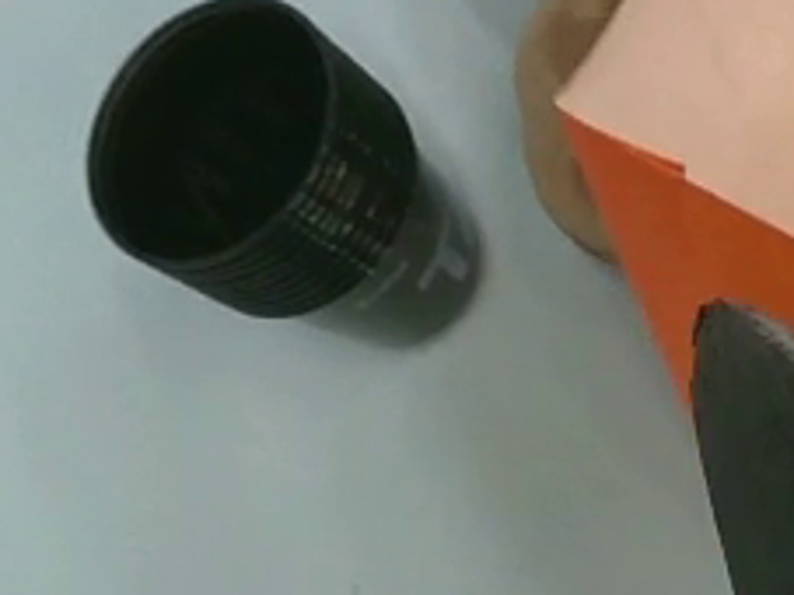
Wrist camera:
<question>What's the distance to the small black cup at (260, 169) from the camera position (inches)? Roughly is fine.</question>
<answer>Approximately 19 in.</answer>
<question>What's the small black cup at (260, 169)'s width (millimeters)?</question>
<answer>Approximately 82 mm.</answer>
